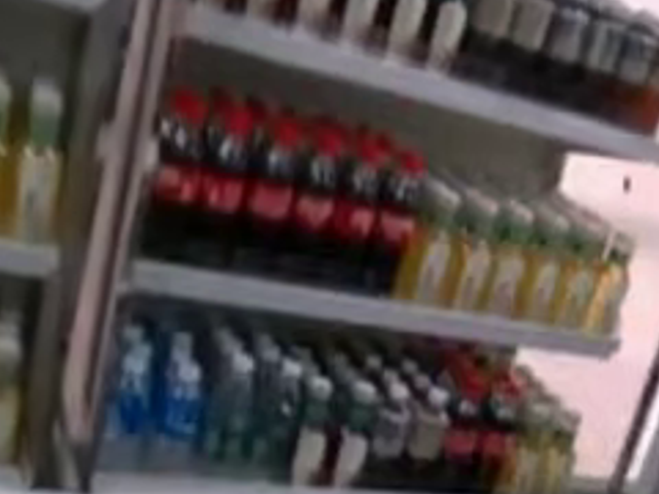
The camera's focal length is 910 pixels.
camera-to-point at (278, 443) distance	144 cm
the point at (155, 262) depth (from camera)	129 cm
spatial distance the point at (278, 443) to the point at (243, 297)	26 cm
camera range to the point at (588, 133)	154 cm
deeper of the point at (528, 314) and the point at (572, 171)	the point at (572, 171)
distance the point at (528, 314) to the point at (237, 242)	53 cm
